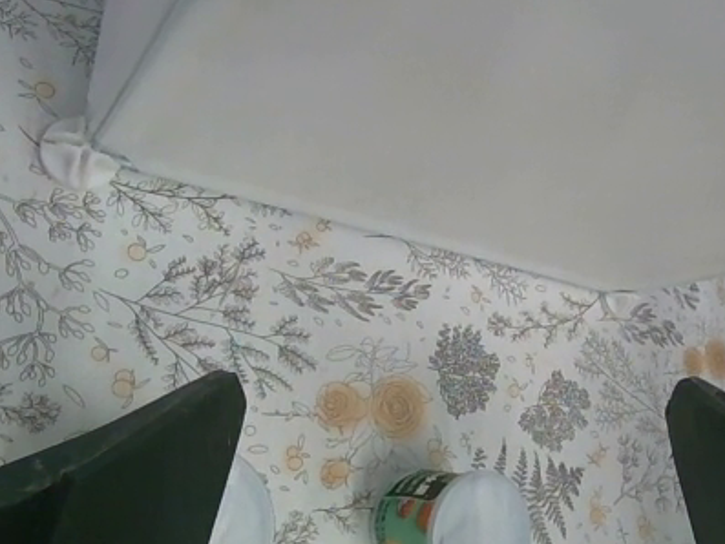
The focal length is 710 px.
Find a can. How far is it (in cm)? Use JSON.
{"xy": [450, 530], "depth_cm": 37.5}
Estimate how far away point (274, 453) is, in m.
0.392
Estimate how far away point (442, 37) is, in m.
0.239
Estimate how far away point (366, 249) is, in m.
0.449
